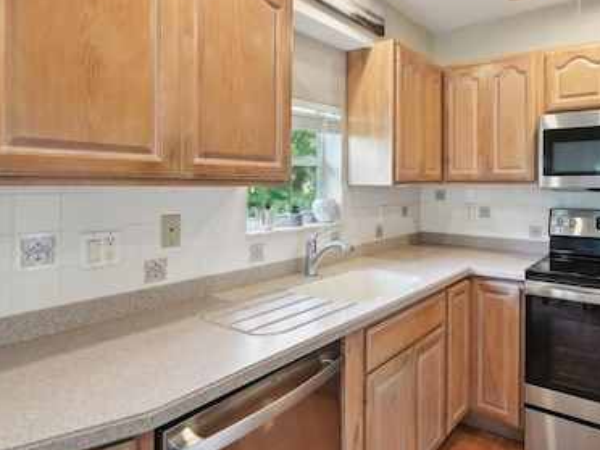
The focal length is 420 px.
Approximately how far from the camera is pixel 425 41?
2837 mm

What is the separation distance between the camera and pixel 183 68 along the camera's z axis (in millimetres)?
1270

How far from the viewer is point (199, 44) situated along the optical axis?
1.30 m

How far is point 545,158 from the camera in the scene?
6.77 feet

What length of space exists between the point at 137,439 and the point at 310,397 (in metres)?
0.52

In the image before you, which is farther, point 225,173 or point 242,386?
point 225,173

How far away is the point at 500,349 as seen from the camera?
2.08 metres

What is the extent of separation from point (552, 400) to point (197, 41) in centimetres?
215

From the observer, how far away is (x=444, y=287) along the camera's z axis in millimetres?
1964

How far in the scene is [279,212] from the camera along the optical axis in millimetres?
2223

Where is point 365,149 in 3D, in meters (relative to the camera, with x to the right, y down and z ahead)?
(0.38, -0.44, 2.33)

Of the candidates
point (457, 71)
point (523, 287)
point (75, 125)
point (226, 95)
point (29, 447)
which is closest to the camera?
point (29, 447)

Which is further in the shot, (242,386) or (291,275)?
(291,275)

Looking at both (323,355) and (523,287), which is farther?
(523,287)

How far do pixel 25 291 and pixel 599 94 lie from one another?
2537 millimetres

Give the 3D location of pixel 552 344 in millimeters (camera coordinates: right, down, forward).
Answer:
(1210, 572, 1872)

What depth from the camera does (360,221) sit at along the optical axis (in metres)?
2.53

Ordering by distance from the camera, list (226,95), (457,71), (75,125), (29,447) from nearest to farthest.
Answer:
(29,447)
(75,125)
(226,95)
(457,71)

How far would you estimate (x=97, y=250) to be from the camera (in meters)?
1.48

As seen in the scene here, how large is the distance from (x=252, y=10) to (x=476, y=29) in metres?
1.99

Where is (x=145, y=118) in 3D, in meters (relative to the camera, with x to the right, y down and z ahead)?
(-0.41, -0.30, 1.22)

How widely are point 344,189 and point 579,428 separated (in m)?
1.66

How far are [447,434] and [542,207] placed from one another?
1.45 m
